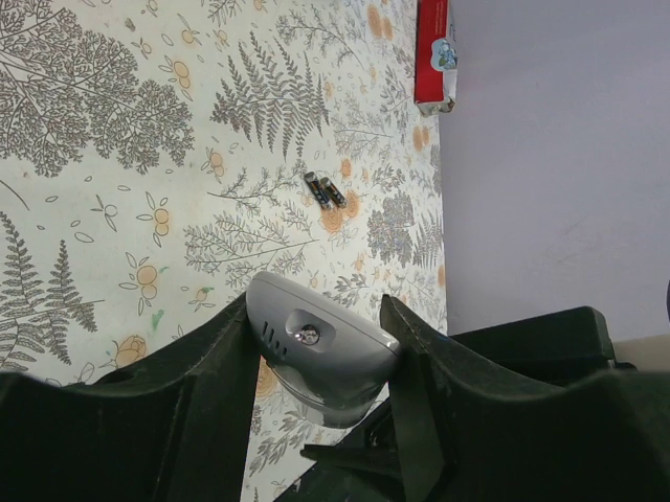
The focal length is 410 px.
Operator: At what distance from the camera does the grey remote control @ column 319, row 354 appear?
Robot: 3.9 inches
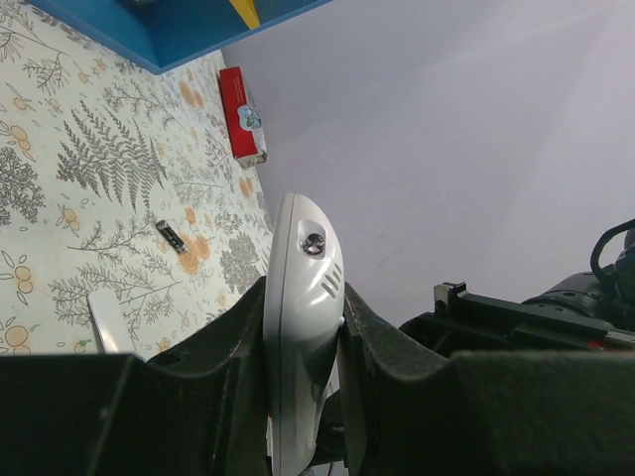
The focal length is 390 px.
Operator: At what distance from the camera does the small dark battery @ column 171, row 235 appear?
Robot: 15.2 inches
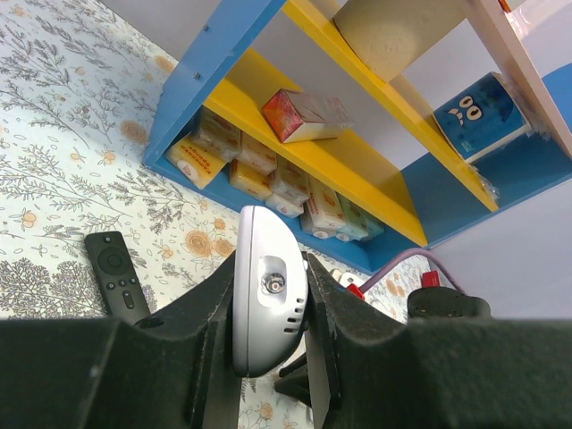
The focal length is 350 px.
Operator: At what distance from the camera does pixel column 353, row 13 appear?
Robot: 15.4 inches
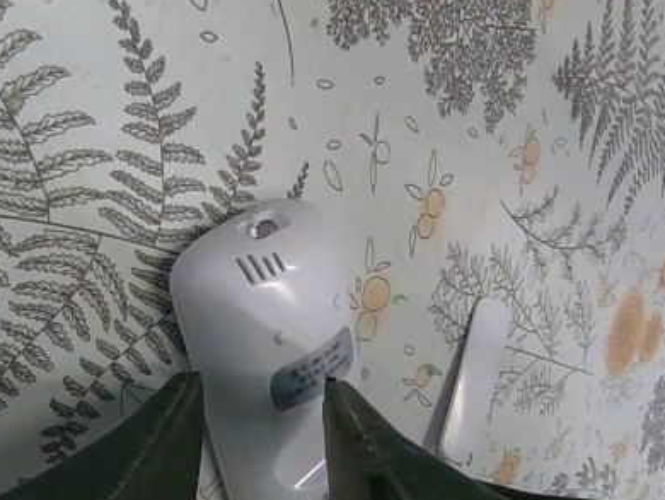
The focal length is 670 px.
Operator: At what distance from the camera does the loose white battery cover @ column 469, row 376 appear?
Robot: 9.6 inches
